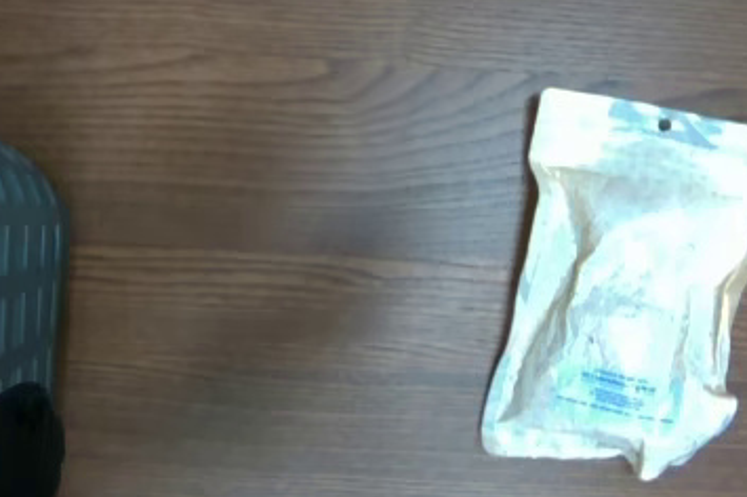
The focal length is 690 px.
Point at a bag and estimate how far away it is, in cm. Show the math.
Pixel: (661, 180)
Edges: (608, 455), (669, 110)
Size in the image = √((669 − 608)² + (455 − 110)²) = 350 px
True size ≈ 21.6 cm
Distance from the camera = focal length × true size / size in the image = 690 × 21.6 / 350 = 42.6 cm
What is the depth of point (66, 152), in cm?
42.1
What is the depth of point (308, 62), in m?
0.434
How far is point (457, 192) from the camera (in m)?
0.436
